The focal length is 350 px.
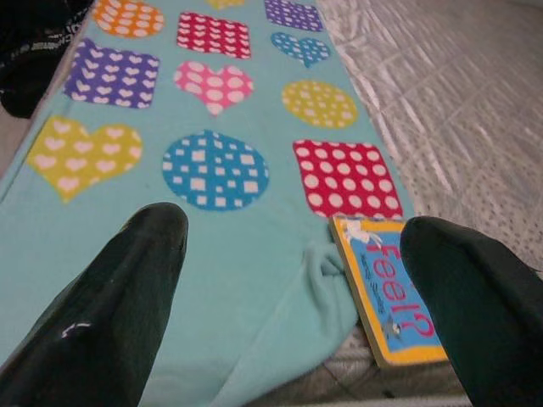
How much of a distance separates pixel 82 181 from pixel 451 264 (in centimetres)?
39.4

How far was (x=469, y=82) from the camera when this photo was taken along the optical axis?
800mm

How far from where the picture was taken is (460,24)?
1081mm

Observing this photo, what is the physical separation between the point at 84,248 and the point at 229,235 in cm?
14.2

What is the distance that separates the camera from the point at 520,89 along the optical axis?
84.8 cm

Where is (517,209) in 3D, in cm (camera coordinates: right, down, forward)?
(37.8, 0.9, 53.4)

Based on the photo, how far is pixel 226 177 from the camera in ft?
1.42

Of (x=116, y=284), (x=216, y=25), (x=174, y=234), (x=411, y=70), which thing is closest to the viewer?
(x=116, y=284)

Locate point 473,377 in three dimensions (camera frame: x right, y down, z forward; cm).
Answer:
(4.2, 3.7, 7.3)

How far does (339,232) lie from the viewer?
1.282 ft

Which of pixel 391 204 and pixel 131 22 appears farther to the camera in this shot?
pixel 131 22

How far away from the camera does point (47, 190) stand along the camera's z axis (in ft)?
1.18

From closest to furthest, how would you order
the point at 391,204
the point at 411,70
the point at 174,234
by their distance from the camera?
the point at 174,234
the point at 391,204
the point at 411,70

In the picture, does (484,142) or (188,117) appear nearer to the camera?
(188,117)

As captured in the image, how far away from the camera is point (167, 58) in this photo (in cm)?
57.5

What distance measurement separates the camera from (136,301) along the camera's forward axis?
0.219 ft

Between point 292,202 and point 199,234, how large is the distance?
12.4cm

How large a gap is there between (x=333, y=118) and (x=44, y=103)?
1.367ft

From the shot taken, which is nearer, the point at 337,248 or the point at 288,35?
the point at 337,248

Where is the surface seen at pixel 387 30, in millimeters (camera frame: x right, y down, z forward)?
(293, -450, 891)

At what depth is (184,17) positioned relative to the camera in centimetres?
67.7

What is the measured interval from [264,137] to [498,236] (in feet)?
1.18

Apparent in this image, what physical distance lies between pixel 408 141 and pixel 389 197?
0.16 m
